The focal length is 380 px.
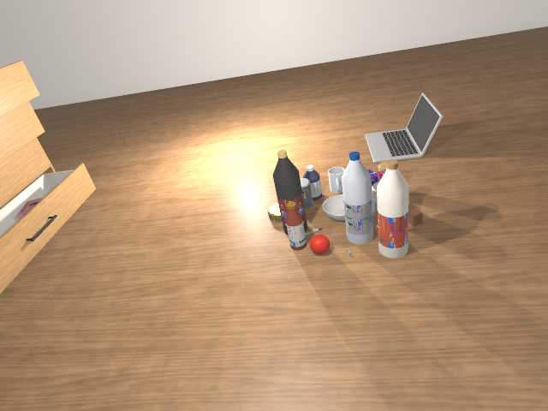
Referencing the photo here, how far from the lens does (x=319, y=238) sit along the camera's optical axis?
1.21 meters

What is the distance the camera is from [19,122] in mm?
1638

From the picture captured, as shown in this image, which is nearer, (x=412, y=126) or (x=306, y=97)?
(x=412, y=126)

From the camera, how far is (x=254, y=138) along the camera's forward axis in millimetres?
2168

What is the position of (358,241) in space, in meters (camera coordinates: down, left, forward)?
(0.117, -0.277, 1.240)

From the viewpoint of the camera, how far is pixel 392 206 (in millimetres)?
1062

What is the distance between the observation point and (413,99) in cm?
223.0

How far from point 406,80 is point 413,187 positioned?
1357mm

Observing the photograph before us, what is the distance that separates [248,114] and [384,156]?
114.4 cm

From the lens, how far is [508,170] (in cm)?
144.9

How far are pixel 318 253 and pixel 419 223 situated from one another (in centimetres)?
36.2

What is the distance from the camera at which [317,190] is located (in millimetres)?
1493

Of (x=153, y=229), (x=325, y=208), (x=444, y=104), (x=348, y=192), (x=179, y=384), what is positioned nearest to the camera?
(x=179, y=384)

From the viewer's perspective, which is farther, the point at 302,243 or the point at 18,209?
the point at 18,209

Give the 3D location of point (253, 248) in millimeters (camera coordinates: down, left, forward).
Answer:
(152, 71, 1326)

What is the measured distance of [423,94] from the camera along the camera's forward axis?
5.820 feet

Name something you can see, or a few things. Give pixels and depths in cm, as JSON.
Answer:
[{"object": "bottle", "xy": [288, 187], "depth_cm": 123.6}, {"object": "block", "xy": [415, 217], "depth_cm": 125.6}]

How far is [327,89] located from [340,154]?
1.05 meters
